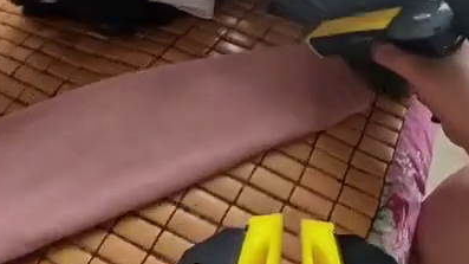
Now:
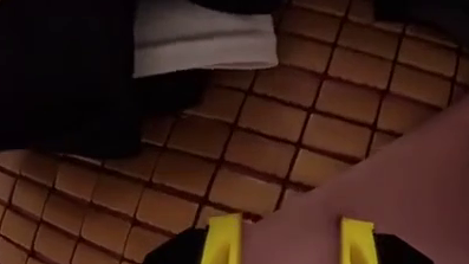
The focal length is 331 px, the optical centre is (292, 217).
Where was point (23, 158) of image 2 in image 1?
[59, 30]
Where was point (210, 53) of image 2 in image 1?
[182, 1]
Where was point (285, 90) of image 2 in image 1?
[211, 28]
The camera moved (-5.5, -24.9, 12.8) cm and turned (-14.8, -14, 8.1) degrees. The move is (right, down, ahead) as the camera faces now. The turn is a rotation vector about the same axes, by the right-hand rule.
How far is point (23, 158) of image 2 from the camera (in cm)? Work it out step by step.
Match in image 1: (59, 30)
Lens distortion: too large to triangulate
Depth by eye ≈ 21.4 cm
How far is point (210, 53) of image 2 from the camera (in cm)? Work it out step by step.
Match in image 1: (182, 1)
Lens distortion: too large to triangulate
Depth by eye ≈ 17.8 cm
